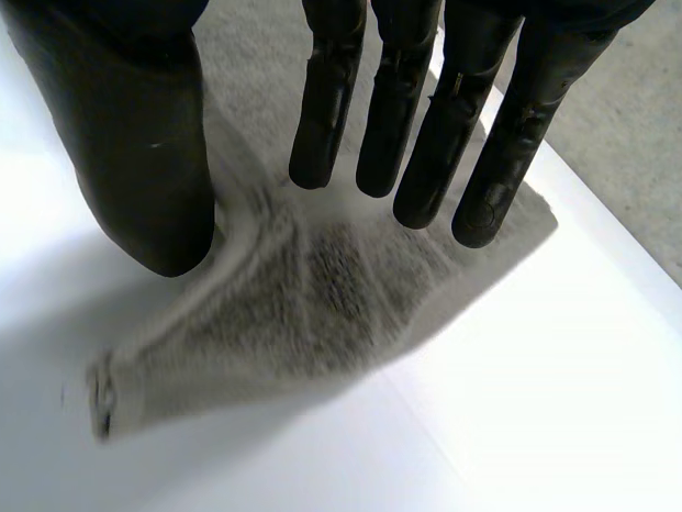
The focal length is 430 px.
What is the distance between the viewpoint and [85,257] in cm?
13.6

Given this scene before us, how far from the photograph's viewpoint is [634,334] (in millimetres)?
363

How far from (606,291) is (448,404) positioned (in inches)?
10.48

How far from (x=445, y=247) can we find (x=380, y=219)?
4.4 cm

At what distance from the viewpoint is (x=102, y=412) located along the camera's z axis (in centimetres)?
11.8

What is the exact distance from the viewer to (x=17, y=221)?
0.13m

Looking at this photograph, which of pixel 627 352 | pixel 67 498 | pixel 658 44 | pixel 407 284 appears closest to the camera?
pixel 67 498

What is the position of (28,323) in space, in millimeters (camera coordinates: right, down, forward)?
(-87, 19, 119)

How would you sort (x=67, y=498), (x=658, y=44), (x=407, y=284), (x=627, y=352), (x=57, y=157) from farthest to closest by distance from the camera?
(x=658, y=44)
(x=627, y=352)
(x=407, y=284)
(x=57, y=157)
(x=67, y=498)

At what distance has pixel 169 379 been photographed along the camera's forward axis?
0.431 feet

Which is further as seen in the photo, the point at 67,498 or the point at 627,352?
the point at 627,352

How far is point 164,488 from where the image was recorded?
11.6 cm

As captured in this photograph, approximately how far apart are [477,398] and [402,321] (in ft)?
0.17

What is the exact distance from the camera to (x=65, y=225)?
0.14 metres

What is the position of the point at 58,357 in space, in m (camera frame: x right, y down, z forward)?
(-0.078, 0.028, 0.119)

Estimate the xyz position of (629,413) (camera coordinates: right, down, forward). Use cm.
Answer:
(19.0, 10.4, 28.4)

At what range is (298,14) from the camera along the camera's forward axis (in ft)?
0.96

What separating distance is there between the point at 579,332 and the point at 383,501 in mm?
220

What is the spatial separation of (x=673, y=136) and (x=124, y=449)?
25.46 inches

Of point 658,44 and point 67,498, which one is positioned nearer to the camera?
point 67,498

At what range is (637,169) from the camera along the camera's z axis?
0.55 m

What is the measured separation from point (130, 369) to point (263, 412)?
1.71 inches

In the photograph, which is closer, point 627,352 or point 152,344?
point 152,344
